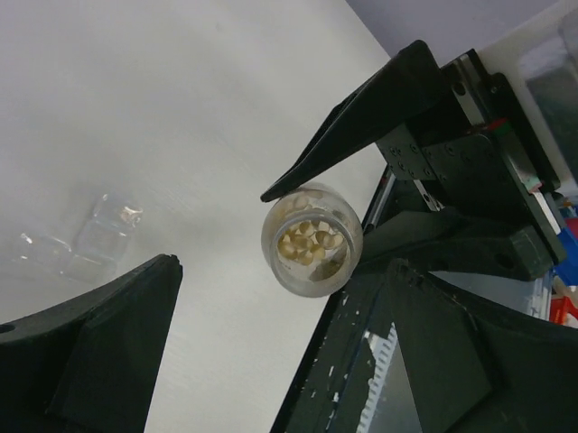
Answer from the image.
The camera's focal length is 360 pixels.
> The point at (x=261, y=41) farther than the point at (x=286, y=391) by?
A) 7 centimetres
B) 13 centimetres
A)
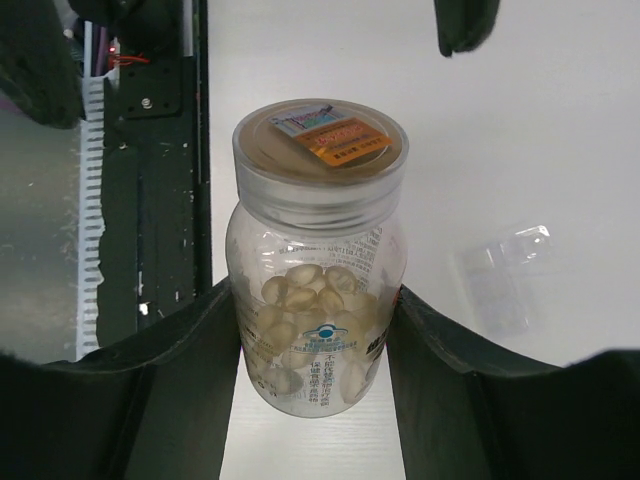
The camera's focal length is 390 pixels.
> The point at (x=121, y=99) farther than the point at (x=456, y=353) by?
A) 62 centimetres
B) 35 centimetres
B)
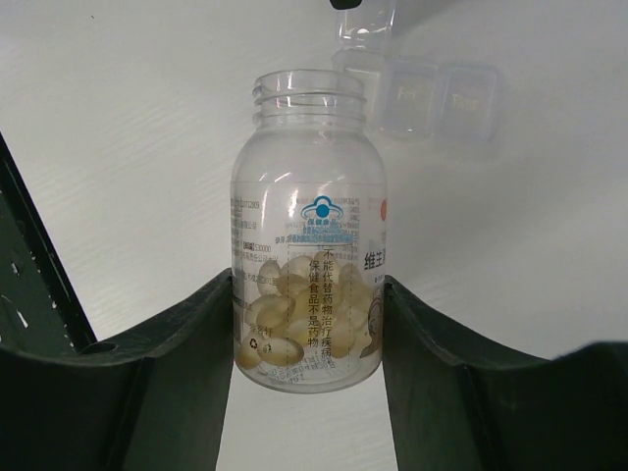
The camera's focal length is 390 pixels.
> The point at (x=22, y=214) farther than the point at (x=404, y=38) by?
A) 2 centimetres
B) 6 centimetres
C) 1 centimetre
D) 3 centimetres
B)
